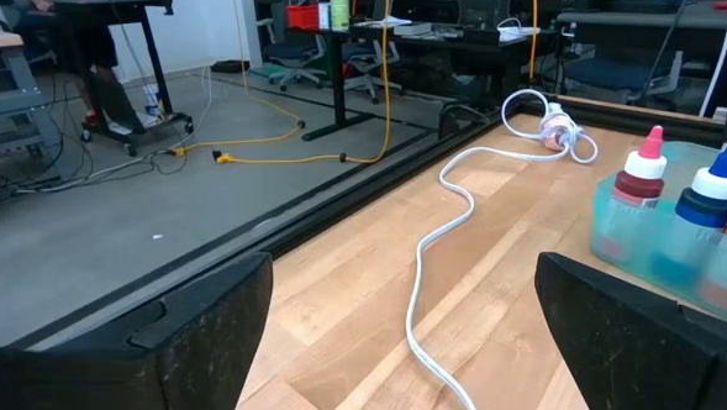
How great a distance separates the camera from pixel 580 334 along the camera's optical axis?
8.6 centimetres

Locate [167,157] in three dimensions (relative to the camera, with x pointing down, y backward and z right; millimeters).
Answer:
(-311, -2628, -1283)

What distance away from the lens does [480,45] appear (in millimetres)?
2062

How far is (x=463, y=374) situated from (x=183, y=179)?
237.4cm

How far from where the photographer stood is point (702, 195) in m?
0.291

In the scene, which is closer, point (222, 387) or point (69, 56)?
point (222, 387)

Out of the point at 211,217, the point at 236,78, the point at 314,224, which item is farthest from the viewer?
the point at 236,78

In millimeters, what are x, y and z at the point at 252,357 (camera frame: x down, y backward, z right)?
(36, -94, -26)

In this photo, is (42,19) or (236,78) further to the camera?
(236,78)

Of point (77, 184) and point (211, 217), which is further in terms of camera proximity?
point (77, 184)

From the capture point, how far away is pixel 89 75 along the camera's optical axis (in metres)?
2.577

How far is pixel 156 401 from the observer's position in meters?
0.060

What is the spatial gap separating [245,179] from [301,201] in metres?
0.450

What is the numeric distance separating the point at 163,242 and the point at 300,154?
1107 mm

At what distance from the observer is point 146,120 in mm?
2755

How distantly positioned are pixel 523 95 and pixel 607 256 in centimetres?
43.6

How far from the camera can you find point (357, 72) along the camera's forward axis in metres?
3.807

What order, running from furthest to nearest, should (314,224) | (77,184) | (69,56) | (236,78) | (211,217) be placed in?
1. (236,78)
2. (69,56)
3. (77,184)
4. (211,217)
5. (314,224)

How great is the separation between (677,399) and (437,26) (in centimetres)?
265.3

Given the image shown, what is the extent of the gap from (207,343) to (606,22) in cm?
116.8

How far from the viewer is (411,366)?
273 mm

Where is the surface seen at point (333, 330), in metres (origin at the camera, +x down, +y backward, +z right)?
(0.095, -0.304, -0.022)

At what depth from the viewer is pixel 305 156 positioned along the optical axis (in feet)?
8.617
